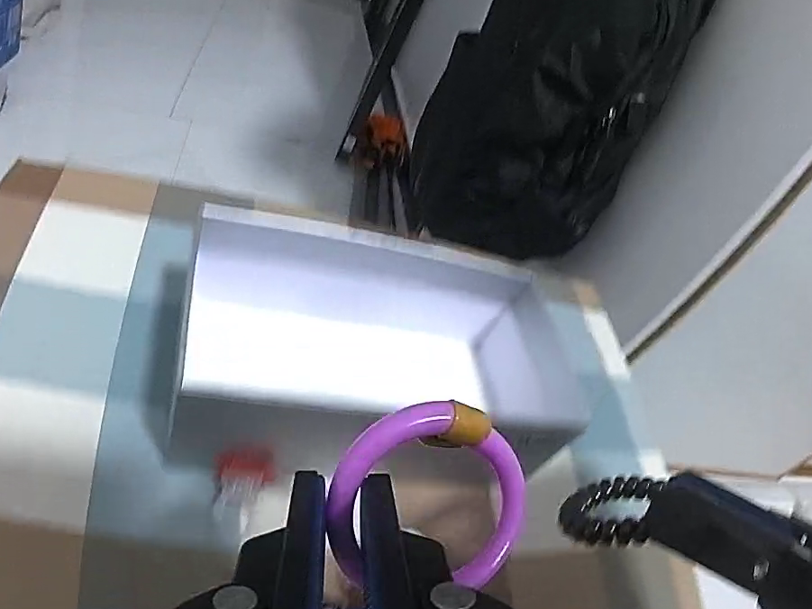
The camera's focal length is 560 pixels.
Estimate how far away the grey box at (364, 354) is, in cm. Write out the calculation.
Real span ≈ 19.5 cm
Opposite edges: (182, 332), (577, 380)
Span in pixels = √((577 - 182)² + (380 - 332)²) = 398 px
Distance from the camera = focal length · real span / span in pixels = 560 · 19.5 / 398 = 27.4 cm
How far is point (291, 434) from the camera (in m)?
0.209
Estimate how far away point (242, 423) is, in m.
0.200
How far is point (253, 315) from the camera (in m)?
0.286
